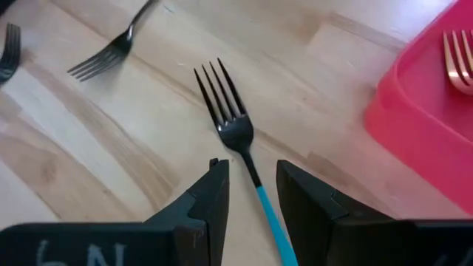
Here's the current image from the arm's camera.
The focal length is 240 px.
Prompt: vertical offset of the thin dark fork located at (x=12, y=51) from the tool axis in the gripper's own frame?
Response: 4.7 centimetres up

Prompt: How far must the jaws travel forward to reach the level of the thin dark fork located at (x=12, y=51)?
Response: 15.9 centimetres

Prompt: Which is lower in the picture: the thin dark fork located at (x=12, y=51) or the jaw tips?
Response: the jaw tips

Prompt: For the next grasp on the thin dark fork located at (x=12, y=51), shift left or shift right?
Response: left

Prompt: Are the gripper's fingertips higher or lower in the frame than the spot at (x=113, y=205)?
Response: higher

